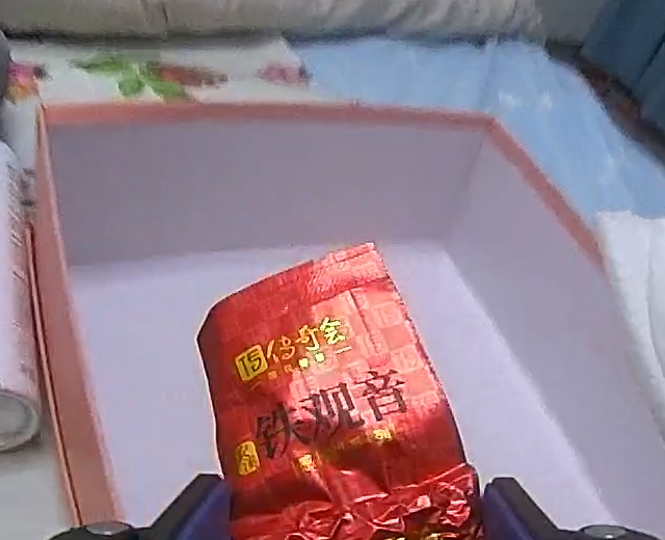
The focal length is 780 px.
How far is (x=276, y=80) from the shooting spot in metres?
0.694

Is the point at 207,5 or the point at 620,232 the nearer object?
the point at 620,232

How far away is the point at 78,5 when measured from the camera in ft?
2.044

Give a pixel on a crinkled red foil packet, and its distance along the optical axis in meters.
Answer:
(354,482), 0.154 meters

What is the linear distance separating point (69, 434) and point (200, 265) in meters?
0.193

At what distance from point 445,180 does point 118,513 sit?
0.372 metres

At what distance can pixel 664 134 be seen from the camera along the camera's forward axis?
2.265 metres

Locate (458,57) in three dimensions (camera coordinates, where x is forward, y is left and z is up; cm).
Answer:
(86.0, -14.3, 24.4)

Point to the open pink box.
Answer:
[54,285]

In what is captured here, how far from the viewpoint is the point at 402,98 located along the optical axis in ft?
2.449

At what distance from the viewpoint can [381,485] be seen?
0.504 feet

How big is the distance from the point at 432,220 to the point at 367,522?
0.438m

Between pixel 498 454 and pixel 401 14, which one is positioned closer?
pixel 498 454

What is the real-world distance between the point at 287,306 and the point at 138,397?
0.270m

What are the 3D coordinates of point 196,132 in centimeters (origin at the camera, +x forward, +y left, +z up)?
(44.7, 7.9, 8.1)

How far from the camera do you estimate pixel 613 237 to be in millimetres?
203

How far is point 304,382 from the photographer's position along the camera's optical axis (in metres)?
0.167

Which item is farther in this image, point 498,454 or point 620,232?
point 498,454

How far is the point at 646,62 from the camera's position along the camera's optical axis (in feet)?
7.487
